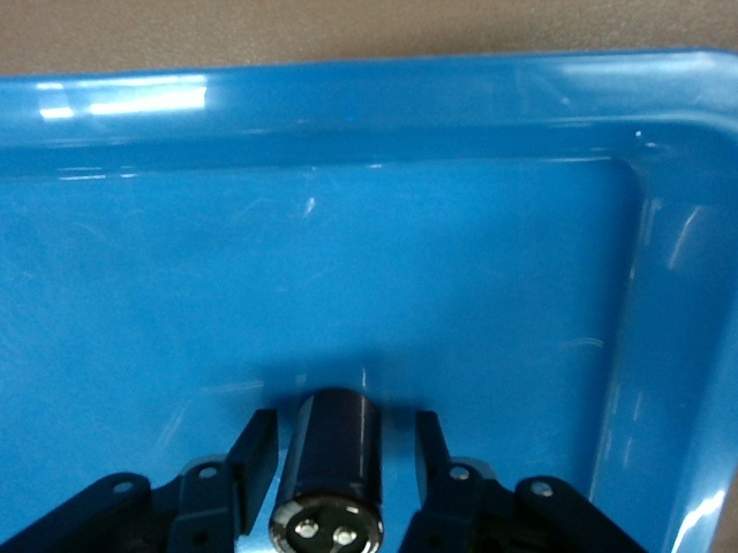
[INFO] farther item, the capacitor located at x=332, y=461 vs the blue tray located at x=346, y=127: the capacitor
[INFO] point x=302, y=452 observed depth: 5.0 in
[INFO] the blue tray located at x=346, y=127–the capacitor located at x=332, y=461 distance: 3.4 in
[INFO] point x=70, y=48 camera distance: 4.7 in
[INFO] farther from lens, point x=695, y=500 or point x=695, y=181: point x=695, y=500
